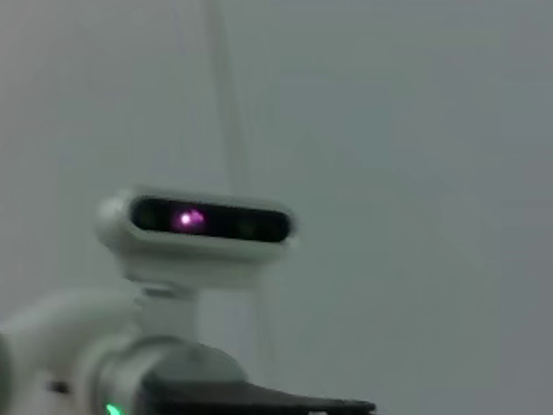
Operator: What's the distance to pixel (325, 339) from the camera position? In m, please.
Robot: 0.805 m.
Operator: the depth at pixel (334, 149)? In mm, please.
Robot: 810 mm.
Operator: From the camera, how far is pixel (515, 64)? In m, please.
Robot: 0.826 m.
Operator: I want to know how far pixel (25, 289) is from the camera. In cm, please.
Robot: 78.1 cm.
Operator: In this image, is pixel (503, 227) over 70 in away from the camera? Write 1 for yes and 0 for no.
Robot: 0
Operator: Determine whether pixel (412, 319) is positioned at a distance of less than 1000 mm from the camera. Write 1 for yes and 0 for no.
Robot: 1
